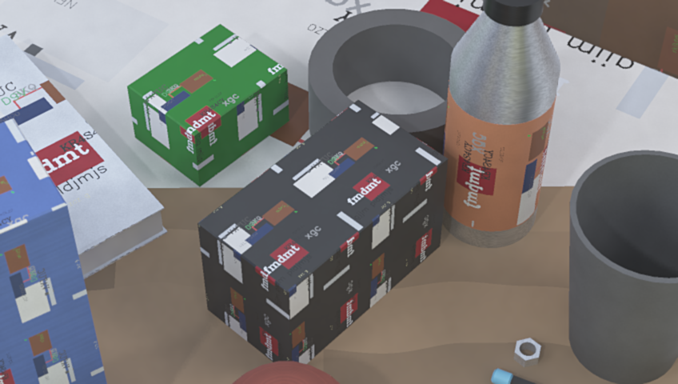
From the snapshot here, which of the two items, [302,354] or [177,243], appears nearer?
[302,354]

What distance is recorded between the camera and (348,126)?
75.1 centimetres

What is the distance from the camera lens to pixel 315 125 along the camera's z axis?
2.709 ft

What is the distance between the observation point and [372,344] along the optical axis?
0.75 meters

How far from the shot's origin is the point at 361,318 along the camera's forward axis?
2.493 ft

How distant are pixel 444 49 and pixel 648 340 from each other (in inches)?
9.28

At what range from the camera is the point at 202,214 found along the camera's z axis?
809mm

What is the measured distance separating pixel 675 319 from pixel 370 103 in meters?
0.27

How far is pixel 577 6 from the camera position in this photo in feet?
3.68

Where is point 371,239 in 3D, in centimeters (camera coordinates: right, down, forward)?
(1.7, 2.4, 71.8)

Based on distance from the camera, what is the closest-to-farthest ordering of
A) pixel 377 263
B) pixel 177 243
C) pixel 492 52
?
pixel 492 52
pixel 377 263
pixel 177 243

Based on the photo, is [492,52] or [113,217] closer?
[492,52]

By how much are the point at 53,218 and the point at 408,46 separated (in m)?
0.35

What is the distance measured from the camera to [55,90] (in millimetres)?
844

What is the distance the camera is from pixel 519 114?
71.1 cm

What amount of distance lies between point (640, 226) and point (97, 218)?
29.6 centimetres

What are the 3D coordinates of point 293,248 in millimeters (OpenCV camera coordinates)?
(-23, 28, 696)
